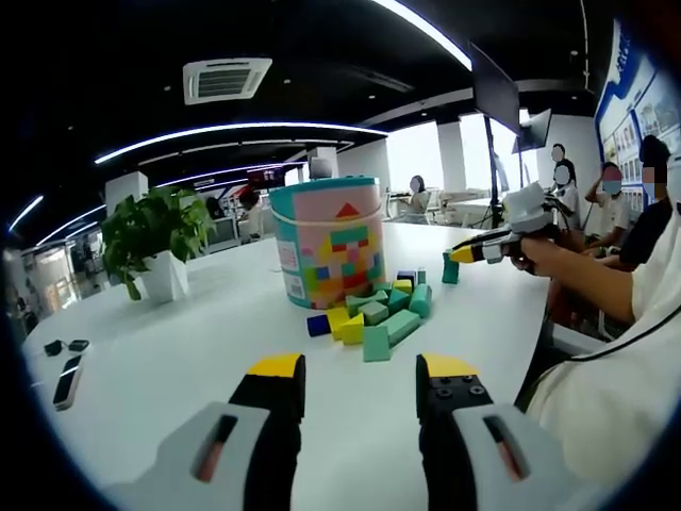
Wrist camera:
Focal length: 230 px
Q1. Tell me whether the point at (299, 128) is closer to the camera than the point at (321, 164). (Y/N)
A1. N

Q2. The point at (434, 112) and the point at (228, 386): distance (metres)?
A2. 5.79

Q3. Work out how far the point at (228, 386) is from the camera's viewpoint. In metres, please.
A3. 0.19

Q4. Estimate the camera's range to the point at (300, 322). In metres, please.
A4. 0.33

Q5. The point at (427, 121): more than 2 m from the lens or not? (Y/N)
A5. Y

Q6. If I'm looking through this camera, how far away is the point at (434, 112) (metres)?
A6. 4.26

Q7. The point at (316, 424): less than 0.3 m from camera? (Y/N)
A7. Y

